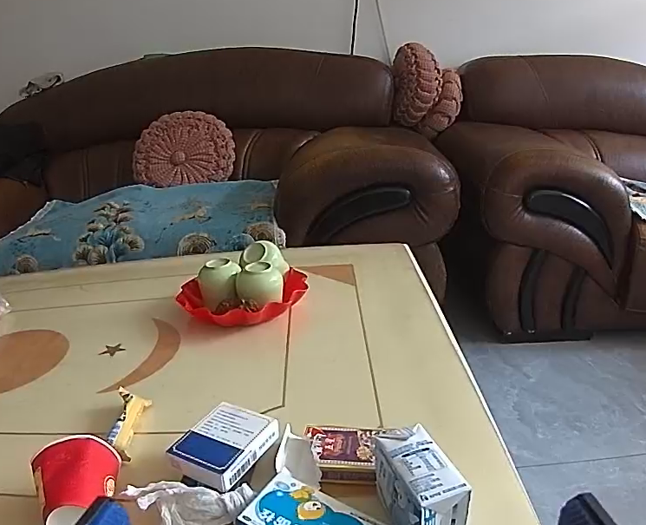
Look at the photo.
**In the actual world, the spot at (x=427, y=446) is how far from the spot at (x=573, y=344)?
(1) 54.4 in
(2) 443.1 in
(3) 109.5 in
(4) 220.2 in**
(1) 54.4 in

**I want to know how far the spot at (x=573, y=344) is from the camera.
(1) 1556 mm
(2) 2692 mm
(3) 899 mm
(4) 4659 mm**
(1) 1556 mm

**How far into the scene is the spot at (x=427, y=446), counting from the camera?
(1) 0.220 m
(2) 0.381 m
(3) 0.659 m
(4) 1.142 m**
(2) 0.381 m

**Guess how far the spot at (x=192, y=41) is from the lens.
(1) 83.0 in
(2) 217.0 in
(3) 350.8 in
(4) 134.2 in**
(1) 83.0 in

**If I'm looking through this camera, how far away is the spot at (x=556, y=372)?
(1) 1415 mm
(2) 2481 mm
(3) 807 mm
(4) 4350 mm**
(1) 1415 mm

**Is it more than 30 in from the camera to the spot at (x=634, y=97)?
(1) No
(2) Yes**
(2) Yes

